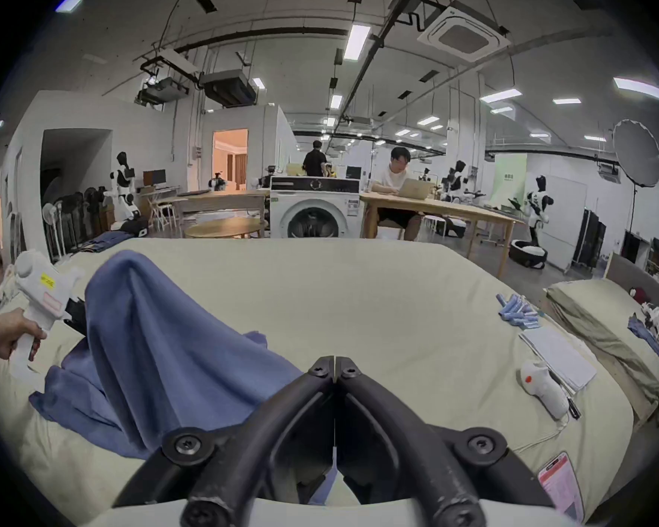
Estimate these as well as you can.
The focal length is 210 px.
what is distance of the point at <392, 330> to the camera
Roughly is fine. 38cm
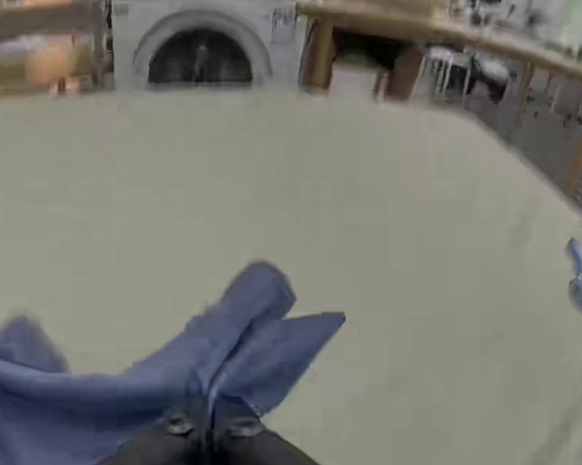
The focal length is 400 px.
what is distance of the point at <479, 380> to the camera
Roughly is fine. 31cm
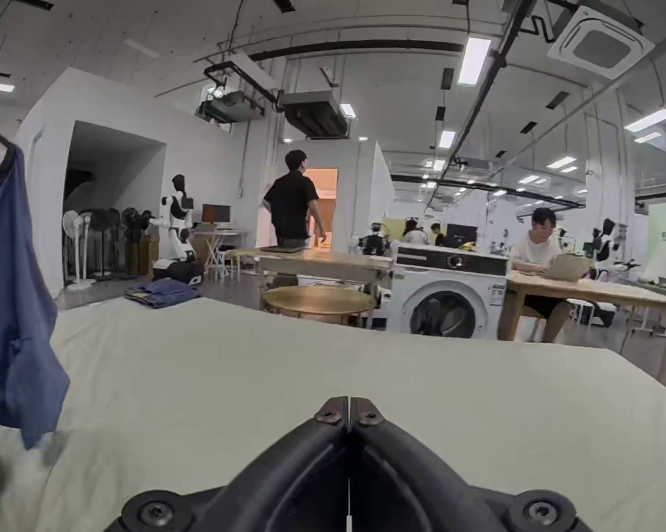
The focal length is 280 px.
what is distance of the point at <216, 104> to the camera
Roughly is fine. 486cm
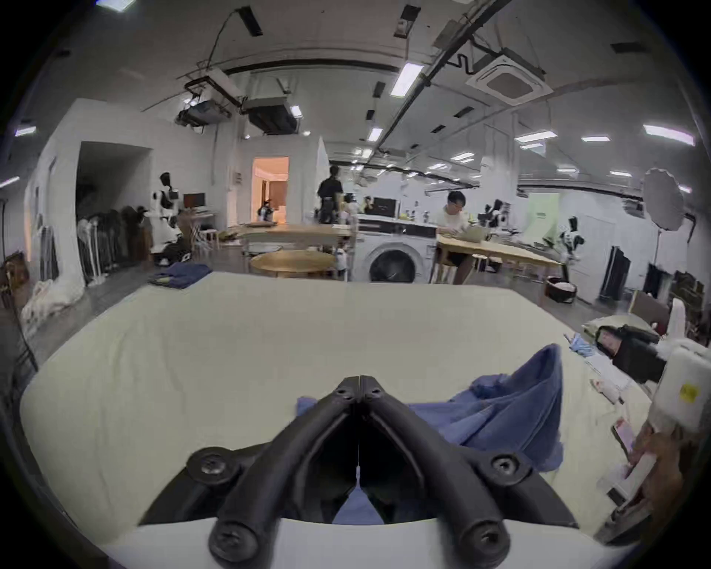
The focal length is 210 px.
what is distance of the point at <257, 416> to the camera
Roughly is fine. 29cm
